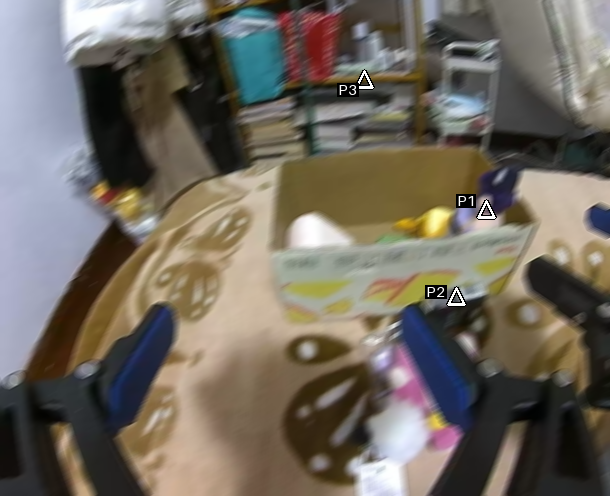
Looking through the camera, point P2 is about 254 millimeters away.
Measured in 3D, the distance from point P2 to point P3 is 878 millimeters.
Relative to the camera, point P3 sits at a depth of 878 millimeters.
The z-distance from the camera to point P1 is 209 millimeters.
